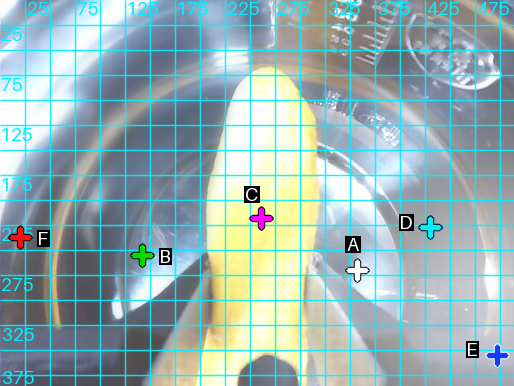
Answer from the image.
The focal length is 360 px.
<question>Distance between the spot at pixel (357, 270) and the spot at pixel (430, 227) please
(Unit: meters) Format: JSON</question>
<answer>{"value_m": 0.042}</answer>
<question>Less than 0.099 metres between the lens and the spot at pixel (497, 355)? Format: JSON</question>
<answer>{"value": true}</answer>
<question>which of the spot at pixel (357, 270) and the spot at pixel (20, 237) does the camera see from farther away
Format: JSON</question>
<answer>{"value": "spot at pixel (357, 270)"}</answer>
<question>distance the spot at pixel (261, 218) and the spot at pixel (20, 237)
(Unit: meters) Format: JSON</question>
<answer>{"value_m": 0.096}</answer>
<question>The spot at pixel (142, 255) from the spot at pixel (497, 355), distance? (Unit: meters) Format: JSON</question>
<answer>{"value_m": 0.162}</answer>
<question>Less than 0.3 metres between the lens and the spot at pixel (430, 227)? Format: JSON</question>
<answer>{"value": true}</answer>
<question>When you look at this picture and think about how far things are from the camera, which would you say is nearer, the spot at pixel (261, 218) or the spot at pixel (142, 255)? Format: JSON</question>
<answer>{"value": "spot at pixel (261, 218)"}</answer>
